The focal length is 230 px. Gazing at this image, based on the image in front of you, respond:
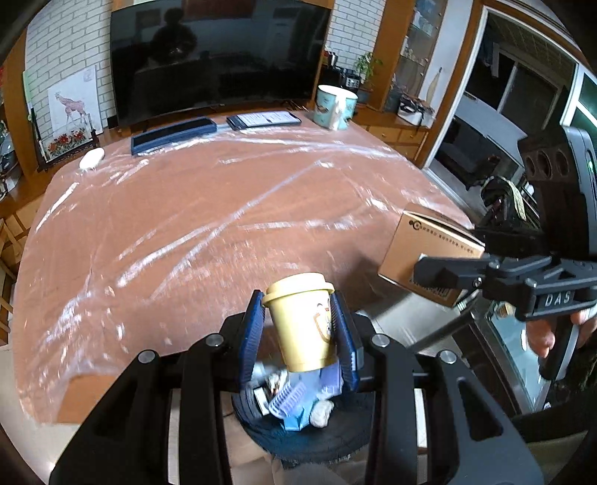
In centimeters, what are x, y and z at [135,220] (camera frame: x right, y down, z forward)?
(-18.0, -2.6, 21.1)

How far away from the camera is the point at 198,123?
34.6 centimetres

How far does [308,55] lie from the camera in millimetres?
1055

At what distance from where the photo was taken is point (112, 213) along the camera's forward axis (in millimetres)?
211

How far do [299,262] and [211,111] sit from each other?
4.416 feet

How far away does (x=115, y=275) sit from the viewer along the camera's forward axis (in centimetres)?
16.6

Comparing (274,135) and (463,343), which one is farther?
(463,343)

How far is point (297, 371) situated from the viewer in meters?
0.094

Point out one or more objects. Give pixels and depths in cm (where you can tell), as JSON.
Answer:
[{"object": "dark bin", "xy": [310, 437]}, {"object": "patterned mug", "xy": [336, 106], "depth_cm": 39.3}, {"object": "phone", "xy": [263, 119], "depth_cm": 40.2}, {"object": "dark blue case", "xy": [174, 136], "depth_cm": 31.1}, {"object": "table", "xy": [224, 224], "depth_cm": 22.8}, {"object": "yellow paper cup", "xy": [304, 323], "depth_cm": 9.5}]

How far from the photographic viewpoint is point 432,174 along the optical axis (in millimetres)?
2270

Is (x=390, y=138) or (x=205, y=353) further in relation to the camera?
(x=390, y=138)

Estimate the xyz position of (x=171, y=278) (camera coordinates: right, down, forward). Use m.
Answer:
(-0.110, 0.030, 0.180)

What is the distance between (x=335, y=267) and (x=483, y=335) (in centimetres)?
63.3

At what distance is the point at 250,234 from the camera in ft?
0.742

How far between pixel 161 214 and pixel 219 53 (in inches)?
46.22

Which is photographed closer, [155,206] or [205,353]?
[205,353]

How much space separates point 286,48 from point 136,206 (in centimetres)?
132.5

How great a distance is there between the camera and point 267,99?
1211 millimetres
